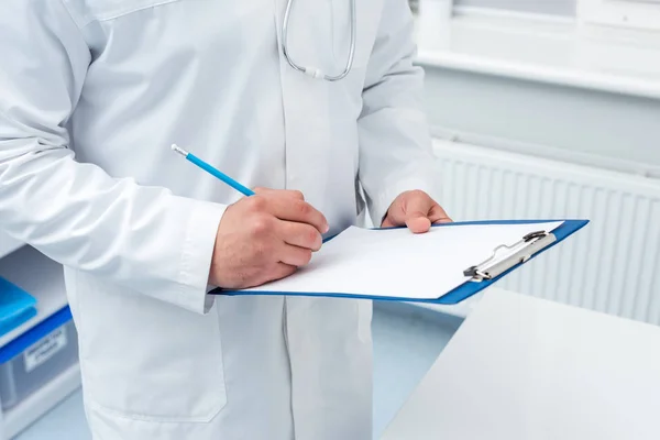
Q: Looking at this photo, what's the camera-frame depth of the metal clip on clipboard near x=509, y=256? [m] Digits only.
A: 1.150
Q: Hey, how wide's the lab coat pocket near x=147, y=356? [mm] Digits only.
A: 184
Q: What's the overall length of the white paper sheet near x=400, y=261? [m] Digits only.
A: 0.314
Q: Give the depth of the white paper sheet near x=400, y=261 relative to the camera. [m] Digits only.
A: 1.207
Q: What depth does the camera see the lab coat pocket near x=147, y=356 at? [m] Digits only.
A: 1.302
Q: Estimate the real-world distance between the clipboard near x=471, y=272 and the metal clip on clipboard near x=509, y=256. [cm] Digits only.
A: 4.7
